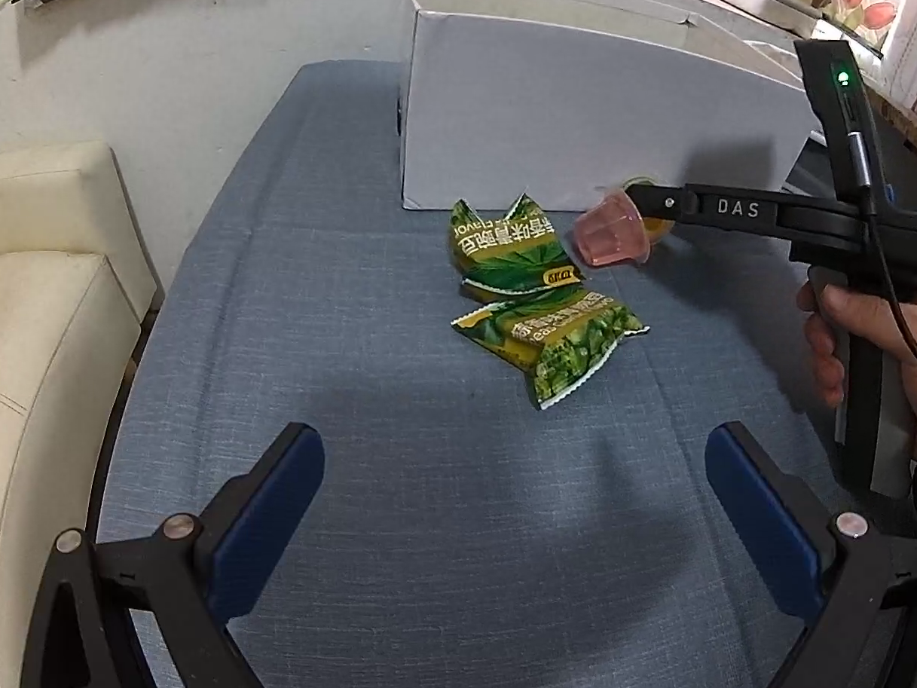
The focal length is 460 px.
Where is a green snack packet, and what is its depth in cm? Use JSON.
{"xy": [516, 255], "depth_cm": 22.1}
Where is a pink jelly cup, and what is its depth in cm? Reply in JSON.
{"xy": [608, 234], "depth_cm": 25.1}
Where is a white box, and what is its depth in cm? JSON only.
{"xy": [562, 91], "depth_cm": 23.1}
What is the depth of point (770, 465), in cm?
8.3
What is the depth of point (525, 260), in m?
0.224
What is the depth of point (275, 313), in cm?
19.9
